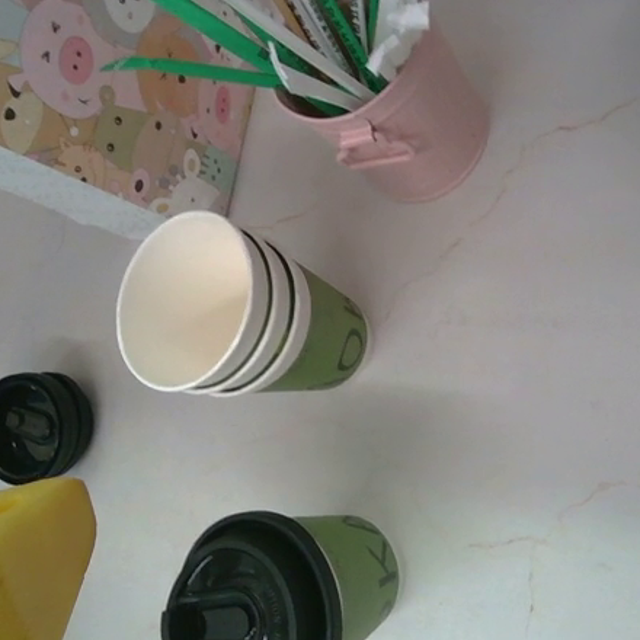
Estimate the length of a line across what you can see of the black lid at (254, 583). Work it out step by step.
True size ≈ 6.6 cm
Opposite edges: (176, 583), (317, 583)
Size in pixels = 317 − 176 = 141 px
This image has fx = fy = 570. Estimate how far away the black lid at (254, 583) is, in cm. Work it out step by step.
Distance = focal length × true size ÷ size in pixels = 570 × 6.6 ÷ 141 = 26.7 cm
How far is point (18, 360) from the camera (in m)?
0.55
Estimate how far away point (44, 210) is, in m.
0.59
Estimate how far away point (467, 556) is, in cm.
32.5
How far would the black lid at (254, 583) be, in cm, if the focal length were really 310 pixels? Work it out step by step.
Distance = focal length × true size ÷ size in pixels = 310 × 6.6 ÷ 141 = 14.5 cm
